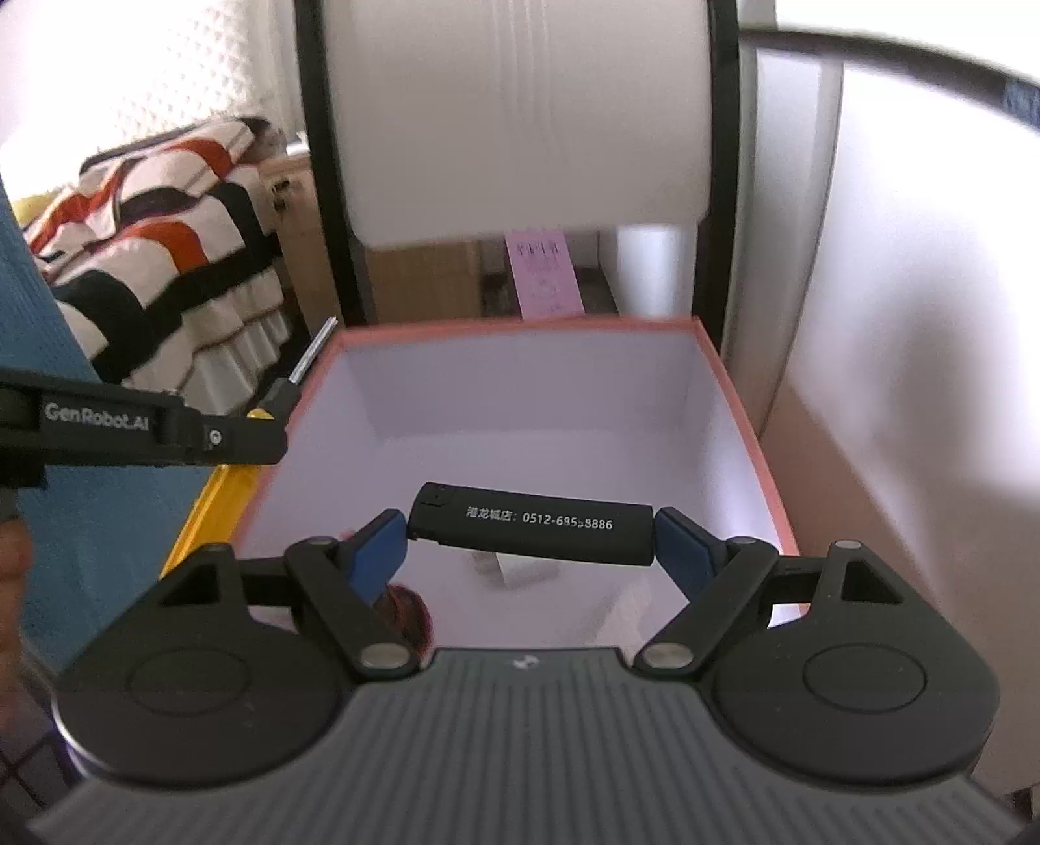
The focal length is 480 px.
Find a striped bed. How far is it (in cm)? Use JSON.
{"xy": [156, 221], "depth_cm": 65.3}
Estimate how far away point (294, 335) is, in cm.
109.9
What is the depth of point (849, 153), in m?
0.22
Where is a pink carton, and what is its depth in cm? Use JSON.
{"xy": [543, 273], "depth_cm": 121.4}
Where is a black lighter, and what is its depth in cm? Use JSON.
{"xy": [530, 525], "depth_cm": 14.8}
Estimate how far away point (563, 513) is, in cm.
15.1
